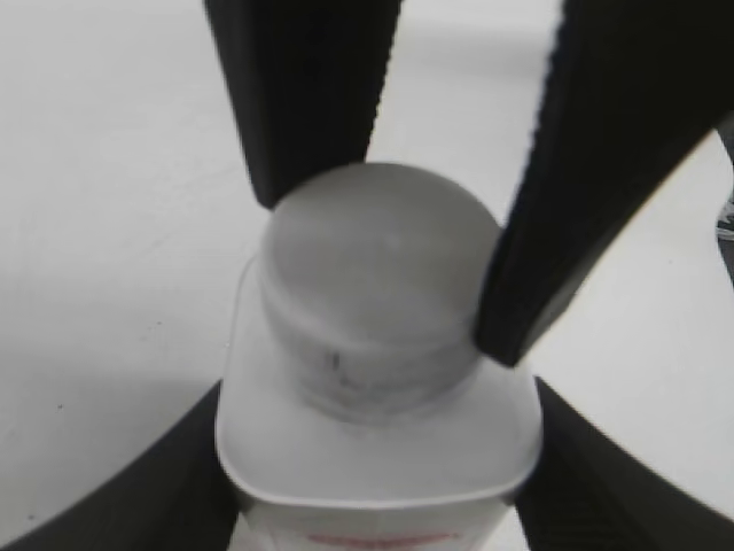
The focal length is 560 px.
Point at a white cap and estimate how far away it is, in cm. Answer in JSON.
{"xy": [362, 401], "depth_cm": 8.4}
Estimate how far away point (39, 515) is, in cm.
15.6
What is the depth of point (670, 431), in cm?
18.0
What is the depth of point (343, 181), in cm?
9.3
